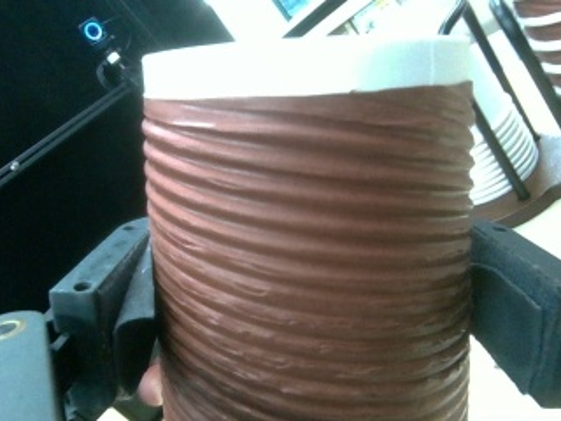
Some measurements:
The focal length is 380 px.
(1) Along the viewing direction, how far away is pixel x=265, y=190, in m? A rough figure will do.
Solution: 0.06 m
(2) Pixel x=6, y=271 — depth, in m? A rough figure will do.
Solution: 1.12 m
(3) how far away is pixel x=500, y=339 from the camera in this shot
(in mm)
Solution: 78 mm
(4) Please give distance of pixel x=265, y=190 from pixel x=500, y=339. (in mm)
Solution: 58 mm
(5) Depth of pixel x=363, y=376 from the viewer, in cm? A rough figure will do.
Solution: 7 cm
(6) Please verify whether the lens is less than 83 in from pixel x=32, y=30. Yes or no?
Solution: yes
